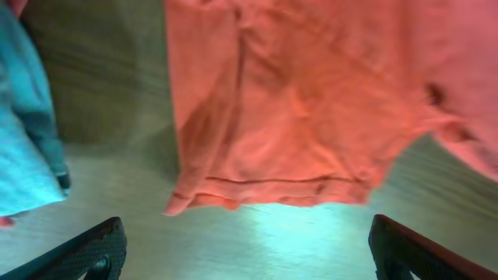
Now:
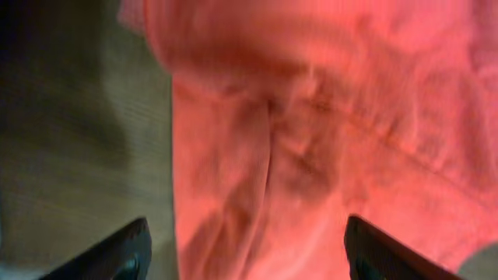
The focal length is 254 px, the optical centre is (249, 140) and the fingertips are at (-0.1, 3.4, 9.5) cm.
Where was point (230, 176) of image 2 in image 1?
[210, 72]
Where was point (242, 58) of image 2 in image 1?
out of view
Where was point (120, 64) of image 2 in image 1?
out of view
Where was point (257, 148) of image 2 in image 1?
[229, 49]
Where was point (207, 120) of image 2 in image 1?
[191, 25]
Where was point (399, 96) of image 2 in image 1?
[343, 9]
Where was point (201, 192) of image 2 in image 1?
[190, 85]
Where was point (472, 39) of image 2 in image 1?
out of view
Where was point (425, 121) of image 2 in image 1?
[366, 30]
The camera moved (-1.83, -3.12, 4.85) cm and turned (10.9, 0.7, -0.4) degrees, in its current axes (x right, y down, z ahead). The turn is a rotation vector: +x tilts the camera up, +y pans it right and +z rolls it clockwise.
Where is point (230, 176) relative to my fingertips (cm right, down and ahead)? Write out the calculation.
In image 1: (210, 72)
Lens distortion: small
Corrected for the turn = (210, 72) rotated by (-10.9, -0.7, 0.4) degrees = (208, 121)
Shift in y = 121 - 176 = -55 px
Pixels from centre = 121 - 140 = -19 px
Depth = (focal length · move down - pixels from centre · move ahead) / shift = (254 · (-3.12) - (-19) · 4.85) / (-55) = (-792.48 - (-92.15)) / (-55) = -700.33 / (-55) = 12.7 cm
Right of the camera = (x - centre x) · depth / focal length = (230 - 249) · 12.7 / 254 = -0.9 cm
Down from the camera = (y - centre y) · depth / focal length = (176 - 140) · 12.7 / 254 = 1.8 cm
From the fingertips = (right, down, depth) - fingertips = (-0.9, 1.8, 12.7) - (-0.1, 3.4, 9.5) = (-0.8, -1.6, 3.2) cm
Between the fingers? no
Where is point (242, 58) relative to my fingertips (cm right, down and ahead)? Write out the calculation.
In image 1: out of view, so can't triangulate
Estimated depth ≈ 11.2 cm
Right of the camera = (x - centre x) · depth / focal length = (242 - 249) · 11.2 / 254 = -0.3 cm
Down from the camera = (y - centre y) · depth / focal length = (58 - 140) · 11.2 / 254 = -3.6 cm
From the fingertips = (right, down, depth) - fingertips = (-0.3, -3.6, 11.2) - (-0.1, 3.4, 9.5) = (-0.2, -7.0, 1.7) cm
Between the fingers? no
